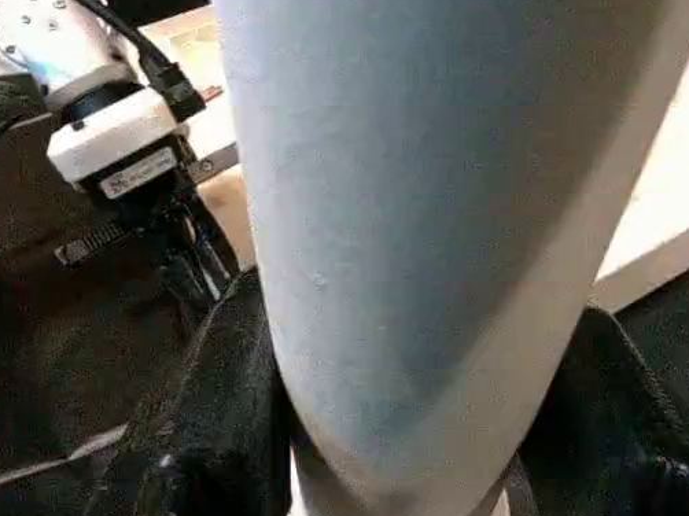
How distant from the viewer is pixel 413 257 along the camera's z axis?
51mm

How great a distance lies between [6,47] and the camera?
0.254 m

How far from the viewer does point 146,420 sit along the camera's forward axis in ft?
0.216

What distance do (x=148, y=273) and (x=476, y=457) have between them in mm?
302

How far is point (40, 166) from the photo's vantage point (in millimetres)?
463

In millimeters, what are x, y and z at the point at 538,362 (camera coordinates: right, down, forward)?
(24, 13, 67)

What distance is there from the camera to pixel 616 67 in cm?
4.1

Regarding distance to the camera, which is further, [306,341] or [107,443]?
[107,443]

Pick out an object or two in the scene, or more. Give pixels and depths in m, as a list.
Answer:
- leg (441, 184): 0.046 m

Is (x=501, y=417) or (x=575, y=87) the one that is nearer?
(x=575, y=87)

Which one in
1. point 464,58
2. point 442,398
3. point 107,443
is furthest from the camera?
point 107,443

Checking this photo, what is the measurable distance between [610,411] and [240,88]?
2.26 inches

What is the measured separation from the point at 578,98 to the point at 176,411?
0.054 m

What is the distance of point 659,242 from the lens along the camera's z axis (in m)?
0.263

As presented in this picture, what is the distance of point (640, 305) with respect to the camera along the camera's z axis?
0.884 ft

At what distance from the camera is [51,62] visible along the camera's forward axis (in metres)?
0.254

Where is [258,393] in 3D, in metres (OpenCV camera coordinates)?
(-0.011, 0.017, 0.070)

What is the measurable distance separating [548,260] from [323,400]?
0.110 ft
